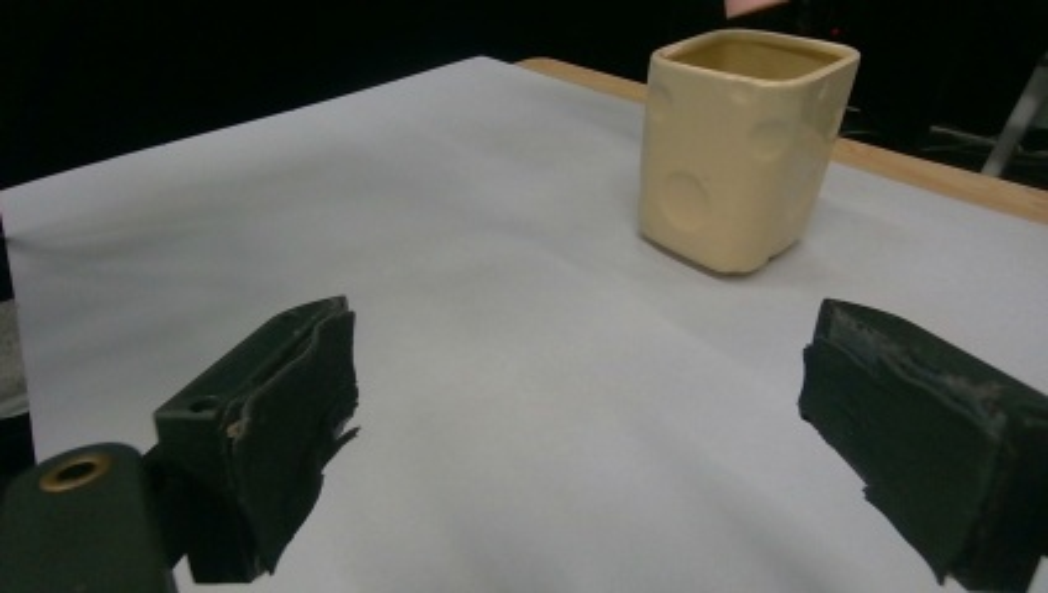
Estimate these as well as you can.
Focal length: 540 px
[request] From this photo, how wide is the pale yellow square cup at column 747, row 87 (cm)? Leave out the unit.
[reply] 9.6
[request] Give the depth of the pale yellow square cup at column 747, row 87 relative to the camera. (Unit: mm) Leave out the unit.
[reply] 235
